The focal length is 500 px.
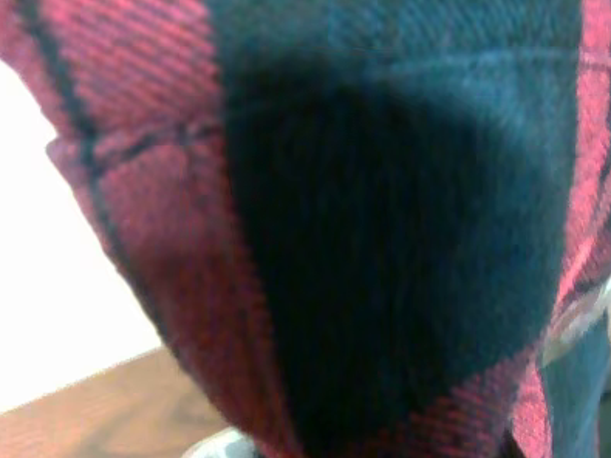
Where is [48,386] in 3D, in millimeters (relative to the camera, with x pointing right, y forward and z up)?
(-265, 568, -164)

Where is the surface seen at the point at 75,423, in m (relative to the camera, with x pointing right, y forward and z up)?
(-0.227, 0.539, -0.194)

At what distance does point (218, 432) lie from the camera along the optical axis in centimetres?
50.4

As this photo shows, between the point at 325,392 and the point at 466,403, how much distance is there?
0.053ft

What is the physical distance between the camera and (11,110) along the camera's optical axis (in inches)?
15.81

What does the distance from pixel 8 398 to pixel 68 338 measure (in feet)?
0.30

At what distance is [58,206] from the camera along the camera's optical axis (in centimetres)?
45.5

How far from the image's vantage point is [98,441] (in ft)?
1.70

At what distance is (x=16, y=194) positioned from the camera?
1.435 ft

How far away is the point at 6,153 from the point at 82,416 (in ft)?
0.91

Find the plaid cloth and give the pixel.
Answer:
[345,212]

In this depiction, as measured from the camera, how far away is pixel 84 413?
545 mm

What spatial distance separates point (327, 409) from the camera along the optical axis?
56 millimetres

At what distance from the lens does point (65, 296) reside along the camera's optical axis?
508 millimetres

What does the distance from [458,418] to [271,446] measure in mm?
22
